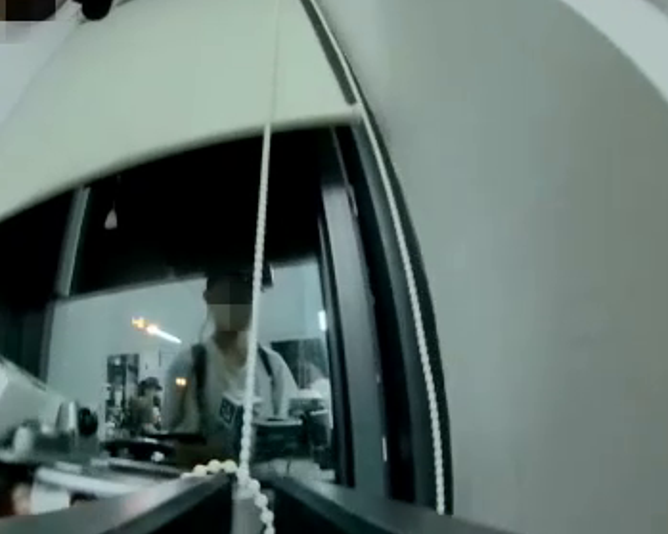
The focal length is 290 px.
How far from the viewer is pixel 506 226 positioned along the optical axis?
0.535 feet

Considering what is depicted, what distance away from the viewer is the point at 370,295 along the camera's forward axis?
31.9 centimetres

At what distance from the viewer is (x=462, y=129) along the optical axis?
0.195 metres

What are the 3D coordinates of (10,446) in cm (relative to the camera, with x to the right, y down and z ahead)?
(-13.2, 7.0, 5.6)

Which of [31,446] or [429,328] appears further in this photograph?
[429,328]

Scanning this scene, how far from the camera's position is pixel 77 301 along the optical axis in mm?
470

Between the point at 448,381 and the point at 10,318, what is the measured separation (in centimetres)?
73.8

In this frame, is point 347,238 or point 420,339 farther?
point 347,238

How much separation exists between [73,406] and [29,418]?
0.031 metres

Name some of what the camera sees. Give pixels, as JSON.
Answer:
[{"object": "window", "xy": [198, 303]}, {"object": "blind", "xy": [159, 111]}]

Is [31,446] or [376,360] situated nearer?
[31,446]

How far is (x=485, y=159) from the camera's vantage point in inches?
6.88

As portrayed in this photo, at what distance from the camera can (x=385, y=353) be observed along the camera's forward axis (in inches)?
11.63

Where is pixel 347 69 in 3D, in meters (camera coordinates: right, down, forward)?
(0.033, -0.307, 0.435)

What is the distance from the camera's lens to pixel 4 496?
0.154 feet

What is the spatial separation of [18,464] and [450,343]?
0.294 metres

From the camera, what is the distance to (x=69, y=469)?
2.65 inches

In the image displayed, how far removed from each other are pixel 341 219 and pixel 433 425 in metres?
0.242
